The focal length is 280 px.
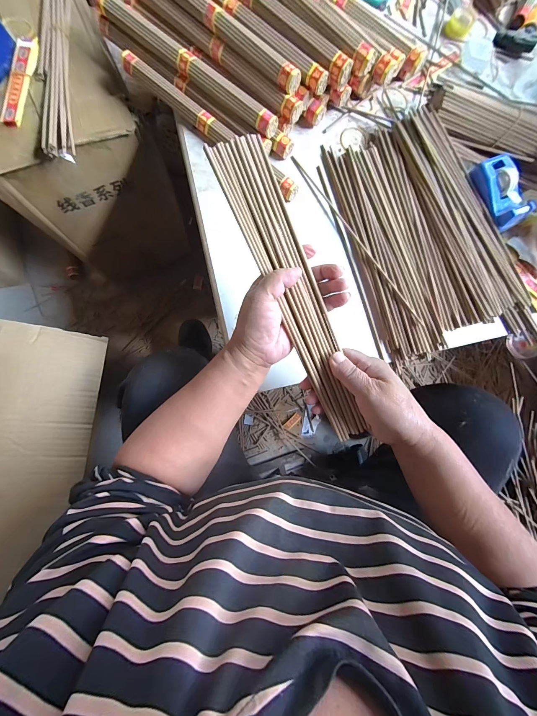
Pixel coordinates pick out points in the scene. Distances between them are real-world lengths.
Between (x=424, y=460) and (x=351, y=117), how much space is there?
51.7 centimetres

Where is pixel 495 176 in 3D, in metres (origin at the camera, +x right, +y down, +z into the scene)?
(0.319, -0.256, 0.394)

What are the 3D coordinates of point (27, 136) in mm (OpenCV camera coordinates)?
(-374, -343, 434)

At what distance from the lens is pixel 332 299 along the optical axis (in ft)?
0.957

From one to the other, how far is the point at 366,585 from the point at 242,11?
0.665m

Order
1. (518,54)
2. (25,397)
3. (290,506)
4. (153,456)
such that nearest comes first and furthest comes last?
(290,506)
(153,456)
(25,397)
(518,54)

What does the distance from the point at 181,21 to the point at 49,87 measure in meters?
0.224

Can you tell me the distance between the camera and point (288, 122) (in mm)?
411

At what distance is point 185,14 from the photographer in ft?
1.305

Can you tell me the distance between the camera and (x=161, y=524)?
0.224 m

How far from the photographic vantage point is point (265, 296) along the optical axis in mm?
262

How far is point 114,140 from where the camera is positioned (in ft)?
1.544

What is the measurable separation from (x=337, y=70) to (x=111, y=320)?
0.748 m

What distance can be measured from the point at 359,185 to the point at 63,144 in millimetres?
449

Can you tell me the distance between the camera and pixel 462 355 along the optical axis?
2.837 feet

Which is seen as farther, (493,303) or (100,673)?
(493,303)

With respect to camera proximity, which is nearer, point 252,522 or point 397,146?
point 252,522

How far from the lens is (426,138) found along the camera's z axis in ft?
1.329

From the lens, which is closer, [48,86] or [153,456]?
[153,456]

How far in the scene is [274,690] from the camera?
0.425 feet

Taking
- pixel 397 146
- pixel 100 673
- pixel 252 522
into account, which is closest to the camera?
pixel 100 673

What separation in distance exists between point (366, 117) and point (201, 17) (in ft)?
0.893

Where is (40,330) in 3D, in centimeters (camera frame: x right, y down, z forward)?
(-33.7, -4.1, 41.3)
